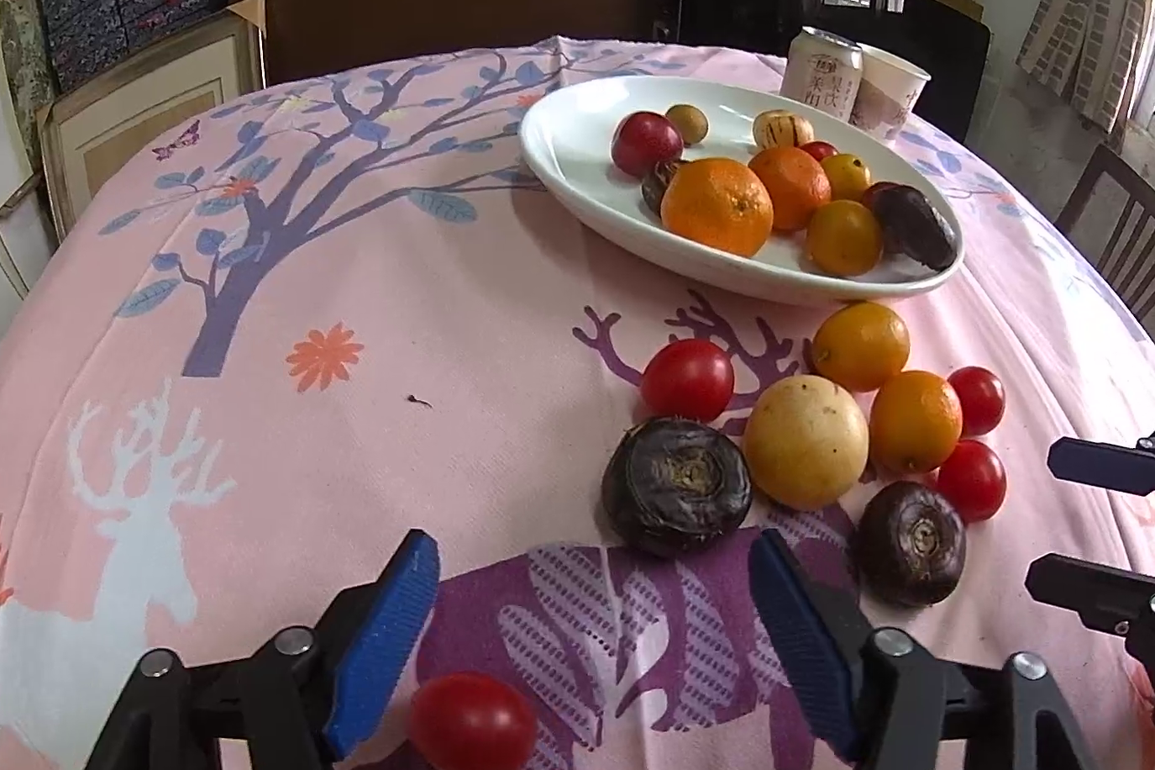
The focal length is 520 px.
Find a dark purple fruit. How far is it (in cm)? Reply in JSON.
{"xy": [675, 482], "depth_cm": 13.7}
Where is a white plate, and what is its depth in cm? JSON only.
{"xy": [568, 129], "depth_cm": 27.4}
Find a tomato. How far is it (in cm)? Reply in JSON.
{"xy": [475, 728], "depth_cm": 9.2}
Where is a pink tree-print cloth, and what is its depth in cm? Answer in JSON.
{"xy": [326, 325], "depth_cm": 19.0}
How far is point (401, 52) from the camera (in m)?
0.812
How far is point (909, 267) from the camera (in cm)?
22.6
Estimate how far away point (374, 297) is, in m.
0.201
